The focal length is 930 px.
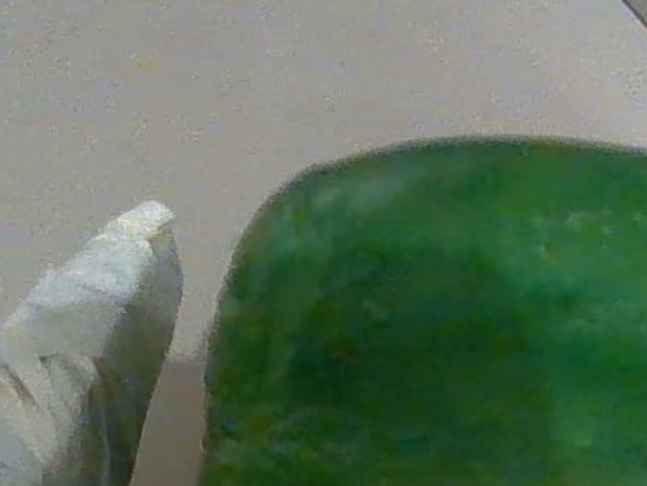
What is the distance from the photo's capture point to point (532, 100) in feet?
0.73

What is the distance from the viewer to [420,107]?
221 mm

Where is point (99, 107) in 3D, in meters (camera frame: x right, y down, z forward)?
(-0.049, -0.030, 0.219)

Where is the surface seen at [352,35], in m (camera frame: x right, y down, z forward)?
(0.008, -0.052, 0.237)

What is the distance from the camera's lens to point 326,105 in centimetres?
22.1

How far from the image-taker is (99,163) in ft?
0.69

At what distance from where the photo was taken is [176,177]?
206 millimetres

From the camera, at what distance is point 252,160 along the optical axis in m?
0.21

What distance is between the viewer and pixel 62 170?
0.681 ft

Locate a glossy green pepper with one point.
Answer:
[623,456]

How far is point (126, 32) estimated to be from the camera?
0.772ft
